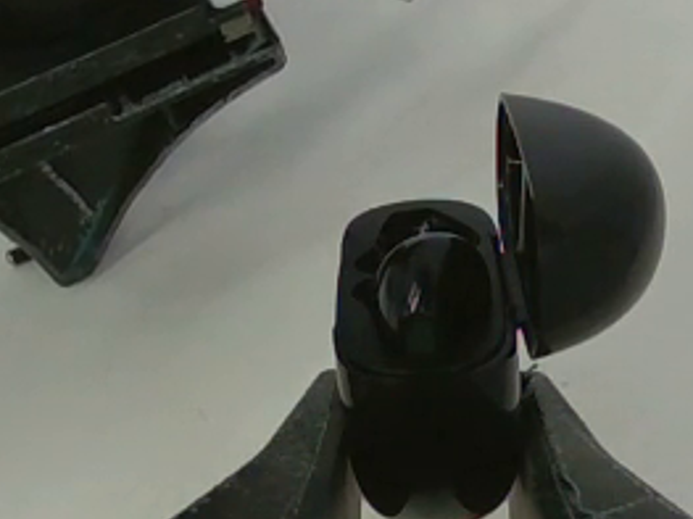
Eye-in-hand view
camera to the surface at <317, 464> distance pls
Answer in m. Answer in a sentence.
The surface at <317, 464> is at a depth of 0.107m.
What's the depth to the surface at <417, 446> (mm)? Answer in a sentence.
The range from the camera to the surface at <417, 446> is 116mm.
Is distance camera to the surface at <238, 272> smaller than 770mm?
Yes
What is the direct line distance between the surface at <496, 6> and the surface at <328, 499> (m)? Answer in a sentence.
The Euclidean distance from the surface at <496, 6> to the surface at <328, 499> measures 0.376m.
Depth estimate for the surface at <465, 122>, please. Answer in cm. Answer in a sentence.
From where the picture was taken, the surface at <465, 122> is about 40.7cm away.
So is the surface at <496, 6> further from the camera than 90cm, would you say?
No
